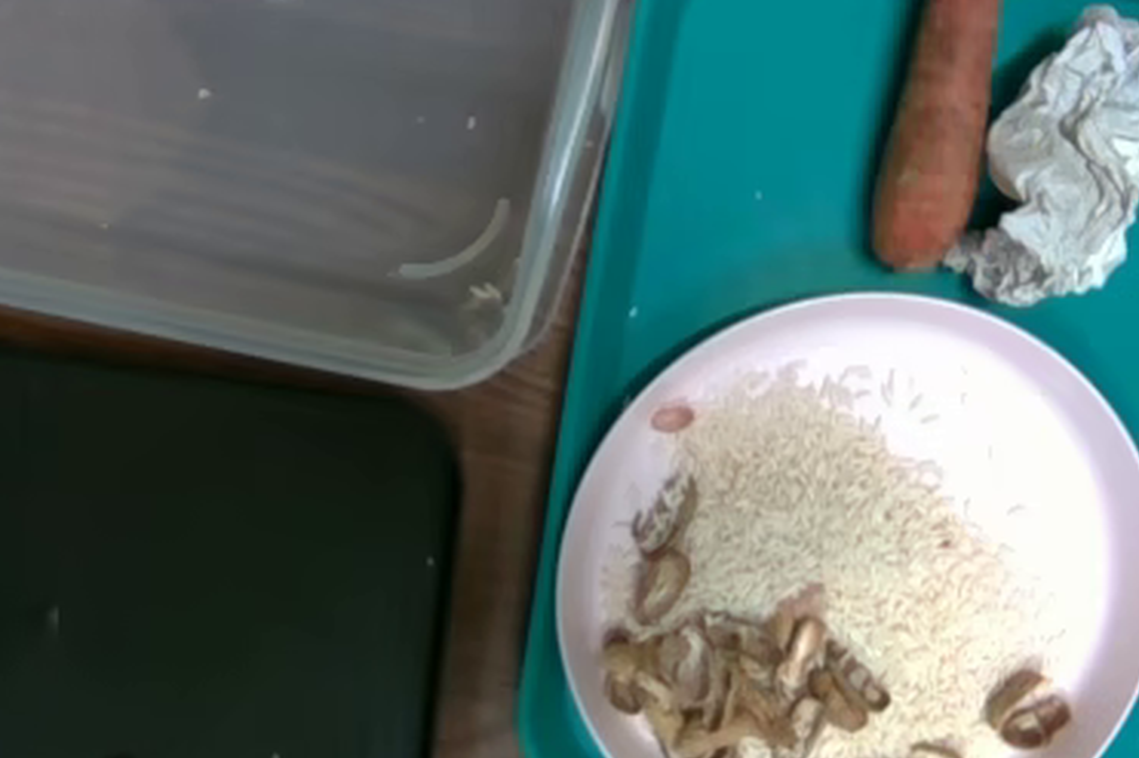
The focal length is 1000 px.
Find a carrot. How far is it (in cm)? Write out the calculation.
Pixel: (931, 164)
Edges: (906, 77), (987, 95)
Size in the image = √((987 - 906)² + (95 - 77)²) = 83 px
Actual size ≈ 2.2 cm
Distance = focal length × actual size / size in the image = 1000 × 2.2 / 83 = 26.5 cm
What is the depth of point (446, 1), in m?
0.287
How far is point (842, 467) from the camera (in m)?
0.309
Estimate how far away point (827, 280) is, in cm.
30.6
